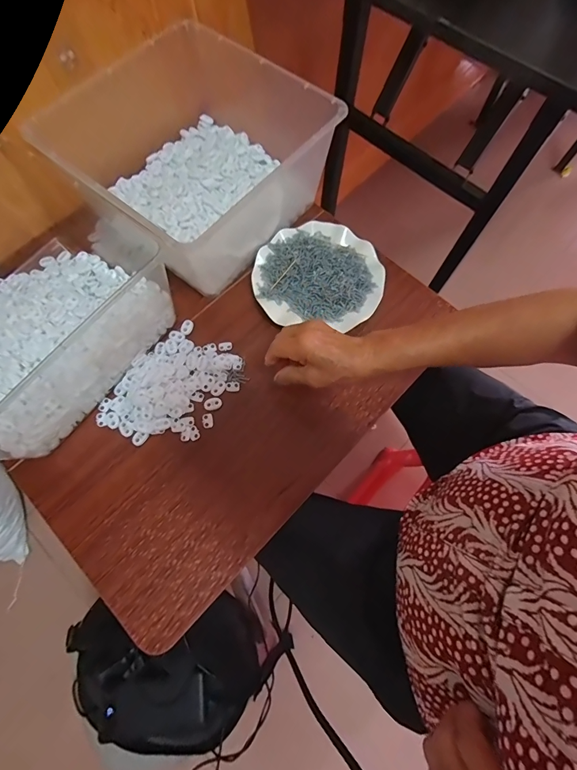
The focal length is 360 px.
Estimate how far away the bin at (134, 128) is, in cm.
51.2
